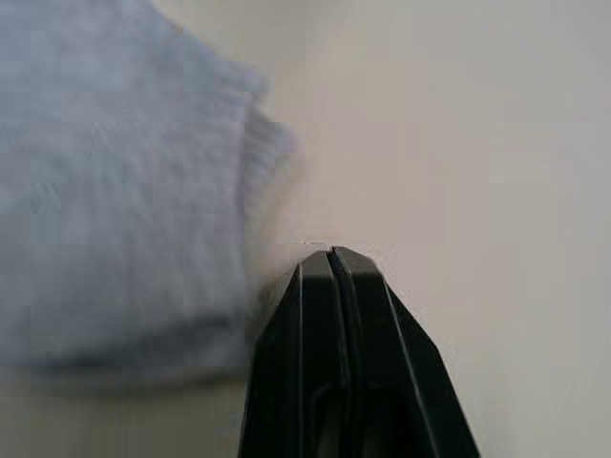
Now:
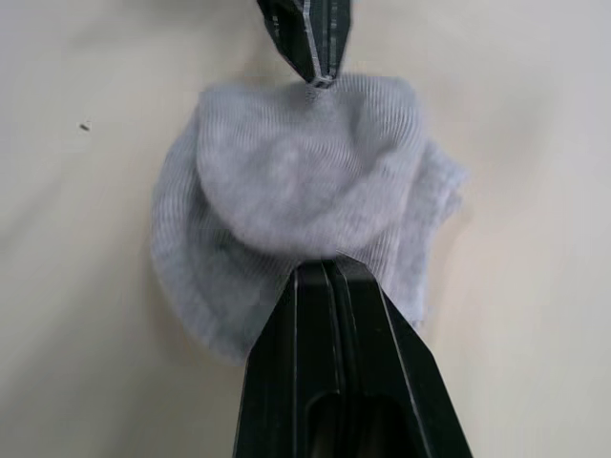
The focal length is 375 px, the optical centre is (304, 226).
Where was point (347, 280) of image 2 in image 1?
on the gripper
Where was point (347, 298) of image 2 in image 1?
on the gripper
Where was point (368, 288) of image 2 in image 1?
on the gripper
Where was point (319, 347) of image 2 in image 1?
on the gripper
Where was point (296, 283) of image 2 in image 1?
on the gripper
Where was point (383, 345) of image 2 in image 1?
on the gripper
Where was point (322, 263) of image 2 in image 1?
on the gripper
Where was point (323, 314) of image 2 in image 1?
on the gripper
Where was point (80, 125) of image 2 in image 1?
out of view
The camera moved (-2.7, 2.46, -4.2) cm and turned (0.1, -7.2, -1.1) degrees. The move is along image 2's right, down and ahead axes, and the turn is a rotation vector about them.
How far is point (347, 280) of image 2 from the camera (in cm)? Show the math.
Same point in image 1: it moves with the camera, so can't triangulate
Depth ~ 7.4 cm
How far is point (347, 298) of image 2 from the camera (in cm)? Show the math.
Same point in image 1: it moves with the camera, so can't triangulate
Depth ~ 7.0 cm
